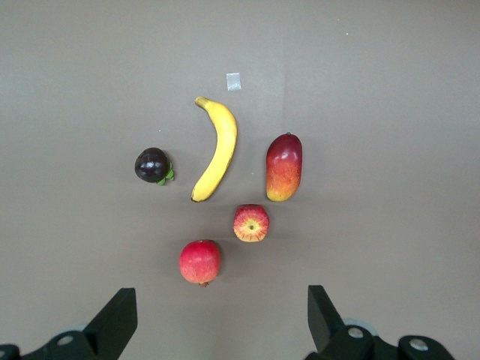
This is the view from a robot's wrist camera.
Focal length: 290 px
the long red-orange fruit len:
12 cm.
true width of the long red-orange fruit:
6 cm.
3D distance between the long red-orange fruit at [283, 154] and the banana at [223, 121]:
12 cm.
